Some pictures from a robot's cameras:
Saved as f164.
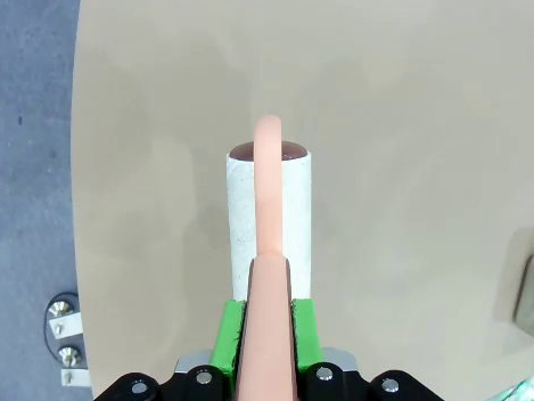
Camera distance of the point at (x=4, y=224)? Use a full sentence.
The depth of the point at (x=4, y=224) is 916 millimeters.
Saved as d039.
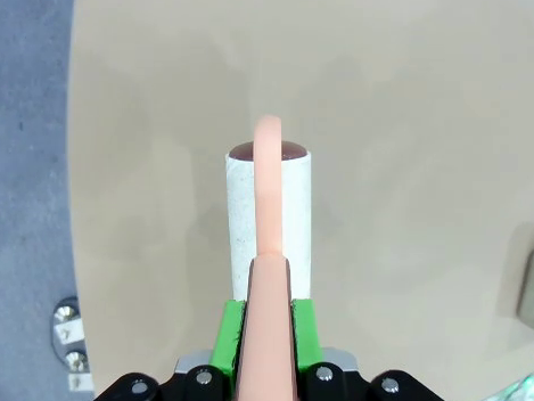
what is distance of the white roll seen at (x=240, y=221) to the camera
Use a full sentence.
The distance from the camera to the white roll seen at (x=240, y=221) is 192 millimeters.
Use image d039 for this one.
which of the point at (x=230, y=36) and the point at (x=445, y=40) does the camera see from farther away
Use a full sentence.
Of the point at (x=230, y=36) and the point at (x=445, y=40), the more remote from the camera is the point at (x=445, y=40).
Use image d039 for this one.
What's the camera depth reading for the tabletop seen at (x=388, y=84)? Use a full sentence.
The estimated depth of the tabletop seen at (x=388, y=84) from the camera is 343 millimeters.
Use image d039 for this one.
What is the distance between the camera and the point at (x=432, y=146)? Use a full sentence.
The camera sees the point at (x=432, y=146) at a depth of 374 millimeters.
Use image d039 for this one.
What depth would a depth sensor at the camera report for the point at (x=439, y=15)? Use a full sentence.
The point at (x=439, y=15) is at a depth of 354 millimeters.
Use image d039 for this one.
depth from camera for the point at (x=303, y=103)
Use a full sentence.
Looking through the camera, the point at (x=303, y=103) is about 317 millimeters away.
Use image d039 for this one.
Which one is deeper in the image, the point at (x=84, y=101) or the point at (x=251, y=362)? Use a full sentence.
Between the point at (x=251, y=362) and the point at (x=84, y=101), the one lying at greater depth is the point at (x=84, y=101).
